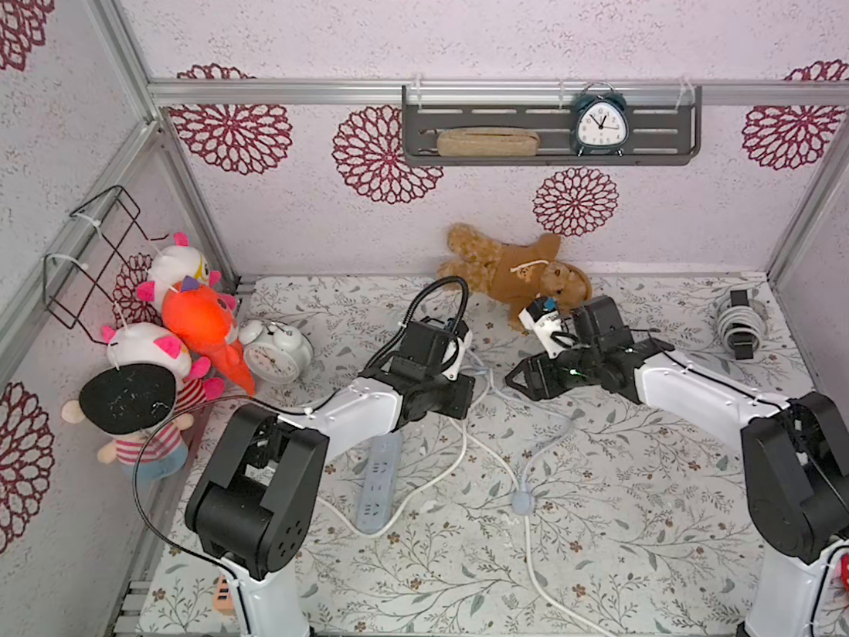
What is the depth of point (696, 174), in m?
1.105
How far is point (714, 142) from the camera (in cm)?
104.7
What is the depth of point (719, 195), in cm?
113.8
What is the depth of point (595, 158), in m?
0.929
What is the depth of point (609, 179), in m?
1.114
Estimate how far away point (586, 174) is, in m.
1.105
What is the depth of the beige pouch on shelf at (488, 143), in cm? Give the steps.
Actual span ≈ 16.1 cm
Endpoints: (437, 143), (539, 143)
Span in the image = 539 − 437 = 102 px
Focal length ≈ 570 px
Distance from the camera = focal length × actual span / span in the image = 570 × 16.1 / 102 = 90.0 cm
